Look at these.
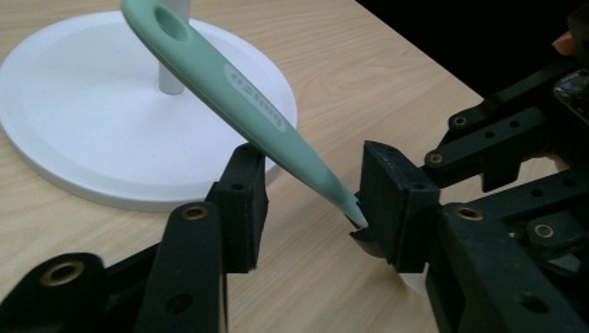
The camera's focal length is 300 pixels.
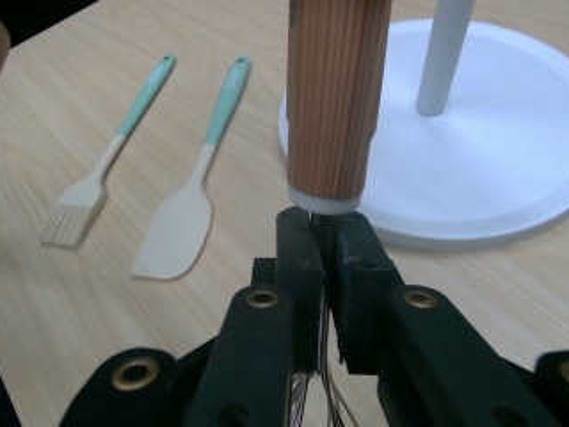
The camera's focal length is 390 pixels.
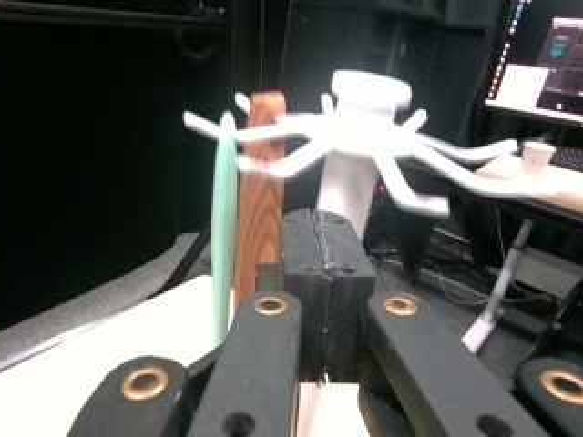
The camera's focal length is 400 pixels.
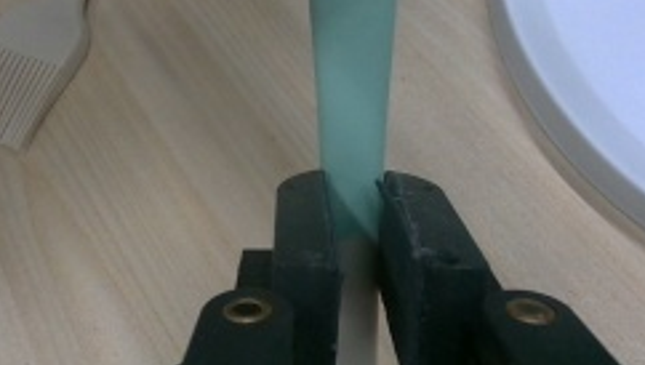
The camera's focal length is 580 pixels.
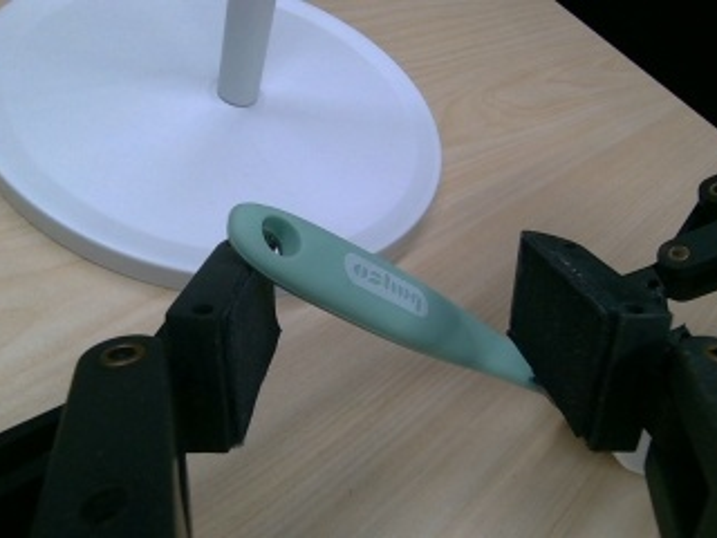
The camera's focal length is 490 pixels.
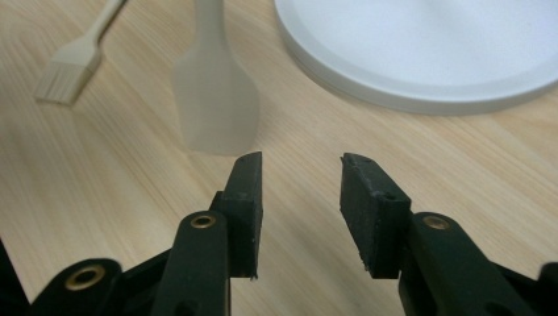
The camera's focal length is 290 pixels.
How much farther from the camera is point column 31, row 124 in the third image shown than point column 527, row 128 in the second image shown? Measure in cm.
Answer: 85.6 centimeters.
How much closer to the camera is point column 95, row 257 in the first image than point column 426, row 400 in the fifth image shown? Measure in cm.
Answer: 12.1 centimeters.
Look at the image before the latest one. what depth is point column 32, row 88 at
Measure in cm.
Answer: 19.4 centimeters.
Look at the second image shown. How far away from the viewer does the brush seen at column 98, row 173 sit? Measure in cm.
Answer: 28.2 centimeters.
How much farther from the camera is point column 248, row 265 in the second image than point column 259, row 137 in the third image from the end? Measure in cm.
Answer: 5.5 centimeters.
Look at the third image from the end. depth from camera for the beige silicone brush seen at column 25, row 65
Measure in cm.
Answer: 17.7 centimeters.
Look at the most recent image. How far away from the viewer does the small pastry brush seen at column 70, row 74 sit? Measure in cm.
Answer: 19.3 centimeters.
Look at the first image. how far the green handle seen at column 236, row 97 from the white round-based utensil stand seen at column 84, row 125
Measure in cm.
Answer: 16.2 centimeters.
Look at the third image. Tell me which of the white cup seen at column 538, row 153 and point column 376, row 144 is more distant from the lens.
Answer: The white cup seen at column 538, row 153.
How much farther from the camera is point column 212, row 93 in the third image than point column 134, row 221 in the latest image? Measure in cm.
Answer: 138.5 centimeters.
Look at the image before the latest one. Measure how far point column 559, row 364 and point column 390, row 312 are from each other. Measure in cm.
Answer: 3.4 centimeters.
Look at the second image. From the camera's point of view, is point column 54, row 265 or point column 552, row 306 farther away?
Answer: Point column 54, row 265.
